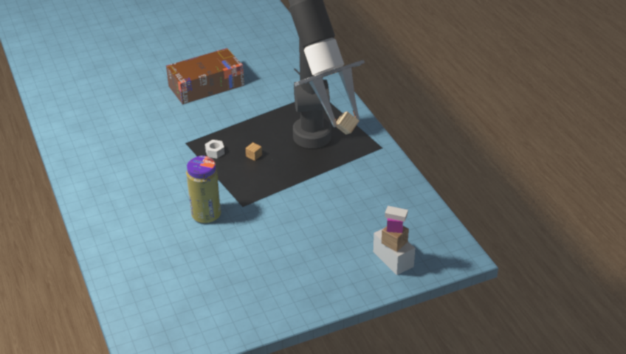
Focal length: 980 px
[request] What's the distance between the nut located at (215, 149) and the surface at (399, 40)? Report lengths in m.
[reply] 2.32 m
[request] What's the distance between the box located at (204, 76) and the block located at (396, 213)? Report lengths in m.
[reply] 0.73 m
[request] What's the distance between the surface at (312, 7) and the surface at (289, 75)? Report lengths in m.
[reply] 0.83 m
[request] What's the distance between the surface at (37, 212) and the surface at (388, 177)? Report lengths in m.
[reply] 1.79 m
